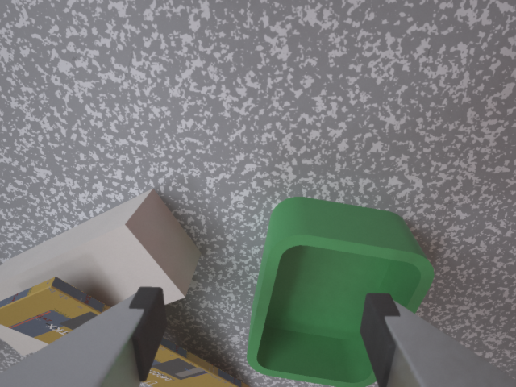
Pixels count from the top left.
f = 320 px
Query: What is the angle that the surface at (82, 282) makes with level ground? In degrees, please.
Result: Roughly 0°.
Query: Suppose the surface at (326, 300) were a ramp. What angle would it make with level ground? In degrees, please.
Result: Roughly 0°.
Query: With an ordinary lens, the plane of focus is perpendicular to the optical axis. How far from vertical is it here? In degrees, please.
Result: Roughly 62°.
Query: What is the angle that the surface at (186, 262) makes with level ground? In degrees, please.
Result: Roughly 90°.
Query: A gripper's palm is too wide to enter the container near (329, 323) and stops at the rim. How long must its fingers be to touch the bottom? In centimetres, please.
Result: Roughly 3 cm.
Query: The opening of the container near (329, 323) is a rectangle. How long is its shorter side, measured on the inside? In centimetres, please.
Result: Roughly 7 cm.
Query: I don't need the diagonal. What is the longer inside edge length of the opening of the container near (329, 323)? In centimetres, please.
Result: Roughly 10 cm.
